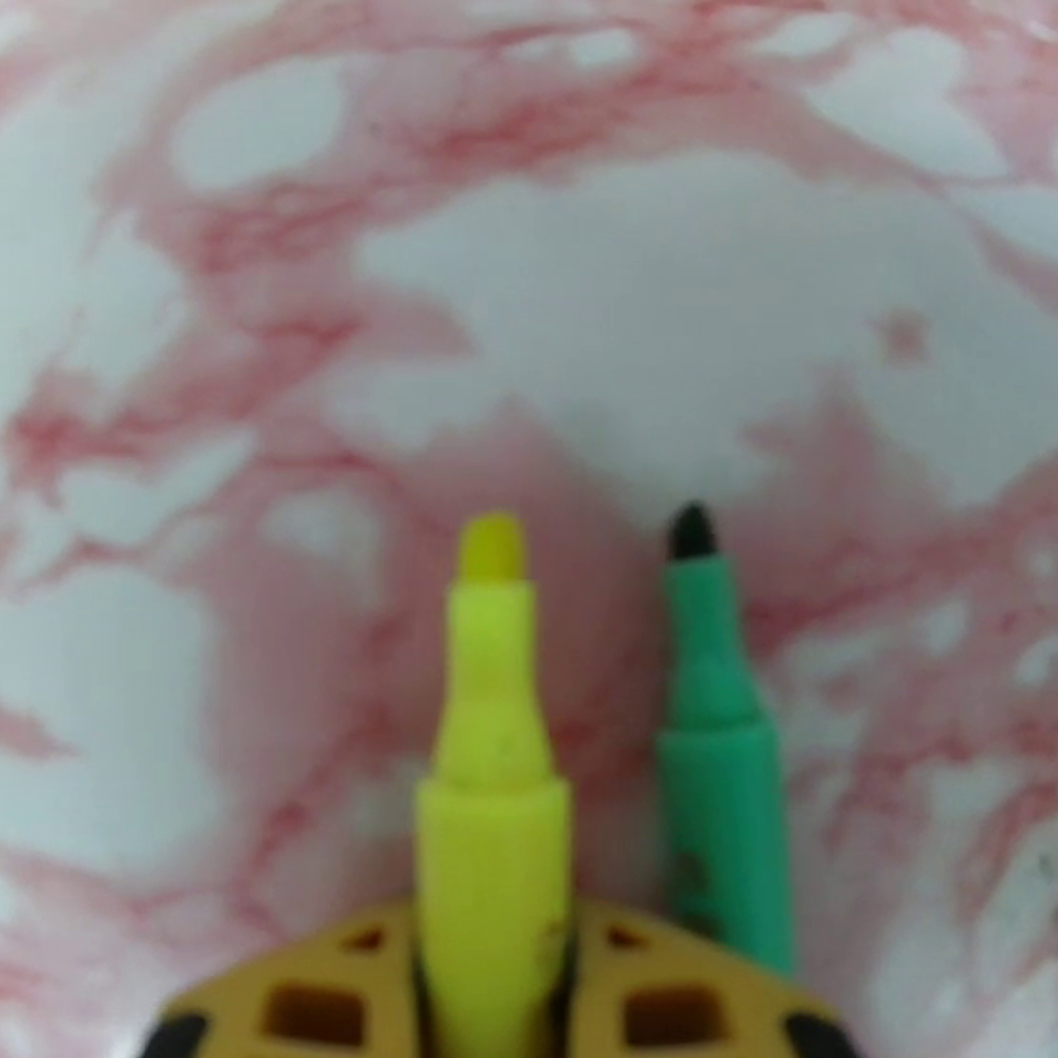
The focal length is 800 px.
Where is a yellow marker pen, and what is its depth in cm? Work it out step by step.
Pixel: (492, 803)
Opposite edges: (418, 836), (569, 836)
Apparent size = 569 - 418 = 151 px
Actual size ~ 1.4 cm
Depth = focal length * actual size / apparent size = 800 * 1.4 / 151 = 7.4 cm
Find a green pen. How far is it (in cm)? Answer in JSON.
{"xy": [721, 763], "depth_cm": 8.8}
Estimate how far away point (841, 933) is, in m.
0.095
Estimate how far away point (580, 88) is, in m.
0.108
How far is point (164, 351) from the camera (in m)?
0.103
